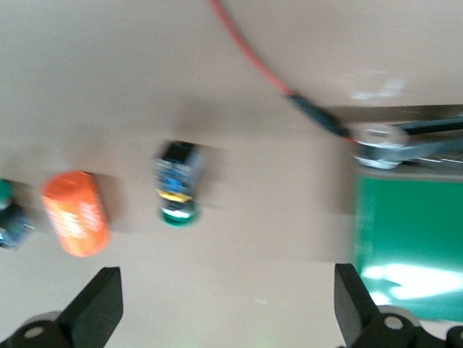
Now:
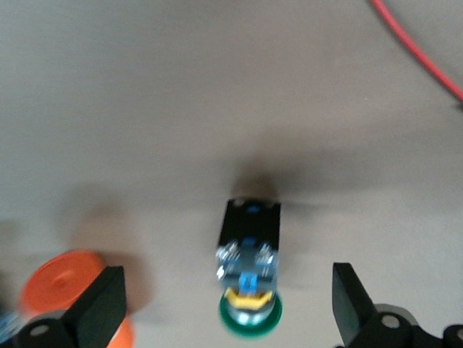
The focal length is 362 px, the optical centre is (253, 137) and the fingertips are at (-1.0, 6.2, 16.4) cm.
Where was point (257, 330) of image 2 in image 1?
[182, 222]
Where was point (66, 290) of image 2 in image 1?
[70, 190]
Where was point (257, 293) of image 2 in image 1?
[179, 194]
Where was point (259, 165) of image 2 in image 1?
[185, 118]
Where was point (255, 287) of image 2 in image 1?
[178, 189]
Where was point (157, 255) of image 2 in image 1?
[127, 177]
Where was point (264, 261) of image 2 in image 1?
[183, 173]
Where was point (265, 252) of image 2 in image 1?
[184, 168]
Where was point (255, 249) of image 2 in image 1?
[177, 164]
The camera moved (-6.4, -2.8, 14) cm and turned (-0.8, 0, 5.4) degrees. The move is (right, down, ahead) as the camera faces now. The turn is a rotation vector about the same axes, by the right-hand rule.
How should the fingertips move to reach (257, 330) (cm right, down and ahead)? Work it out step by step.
Same point in image 1: (182, 222)
Lens distortion: small
Corrected for the turn = (182, 222) rotated by (0.8, 0, -5.4) degrees = (190, 223)
Shift in y = 223 - 330 = -107 px
Pixels from centre = 223 - 137 = 86 px
Depth = (focal length * move down - pixels from centre * move ahead) / shift = (362 * (-2.8) - 86 * 14) / (-107) = (-1013.6 - 1204) / (-107) = -2217.6 / (-107) = 20.7 cm
Right of the camera: about 0.2 cm
Down from the camera: about 11.2 cm
From the fingertips = (right, down, depth) - fingertips = (0.2, 11.2, 20.7) - (-1.0, 6.2, 16.4) = (1.2, 5.0, 4.3) cm
Between the fingers? no
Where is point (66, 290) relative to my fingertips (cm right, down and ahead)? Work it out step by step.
Same point in image 1: (70, 190)
Lens distortion: small
Corrected for the turn = (70, 190) rotated by (0.8, 0, -5.4) degrees = (76, 202)
Shift in y = 202 - 290 = -88 px
Pixels from centre = 202 - 137 = 65 px
Depth = (focal length * move down - pixels from centre * move ahead) / shift = (362 * (-2.8) - 65 * 14) / (-88) = (-1013.6 - 910) / (-88) = -1923.6 / (-88) = 21.9 cm
Right of the camera: about -11.5 cm
Down from the camera: about 9.4 cm
From the fingertips = (right, down, depth) - fingertips = (-11.5, 9.4, 21.9) - (-1.0, 6.2, 16.4) = (-10.5, 3.2, 5.5) cm
Between the fingers? no
